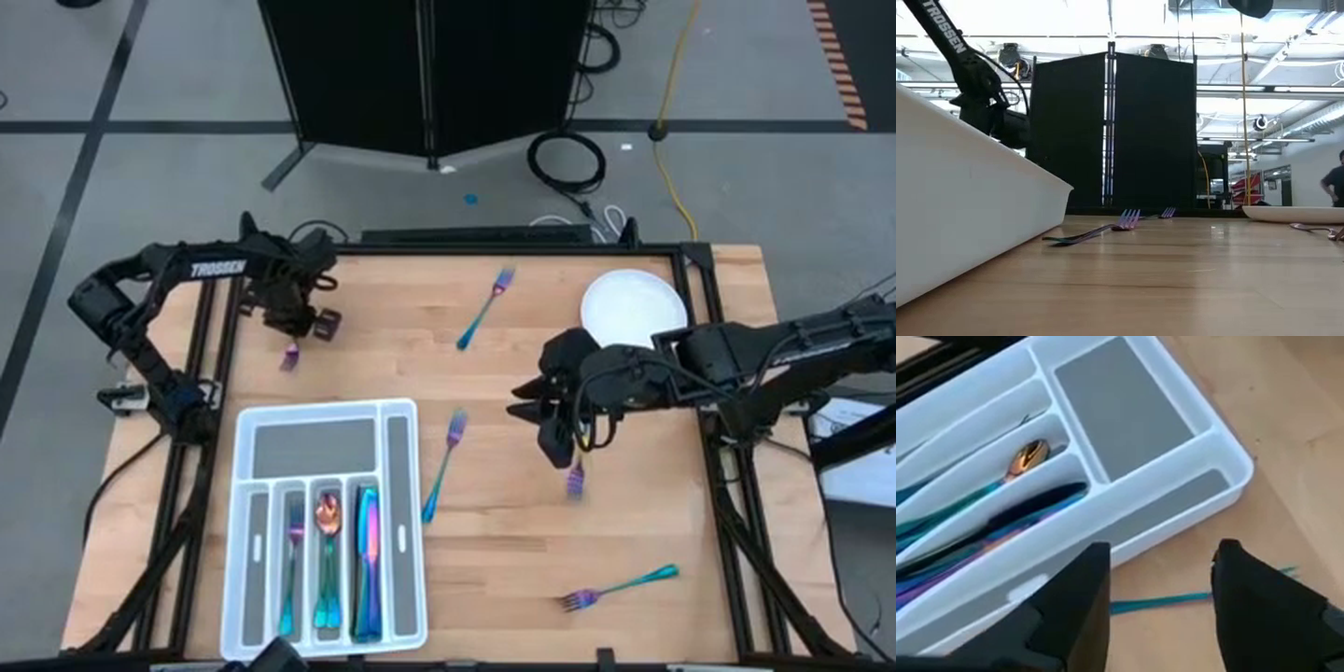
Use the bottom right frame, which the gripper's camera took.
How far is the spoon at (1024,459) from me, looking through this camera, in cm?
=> 47.6 cm from the camera.
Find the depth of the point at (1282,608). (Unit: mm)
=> Approximately 73 mm.
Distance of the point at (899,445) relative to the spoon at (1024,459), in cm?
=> Looks like 18.8 cm.
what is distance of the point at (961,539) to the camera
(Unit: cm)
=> About 46.8 cm.
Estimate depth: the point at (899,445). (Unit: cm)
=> Roughly 55.7 cm from the viewpoint.
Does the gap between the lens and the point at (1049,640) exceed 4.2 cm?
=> yes
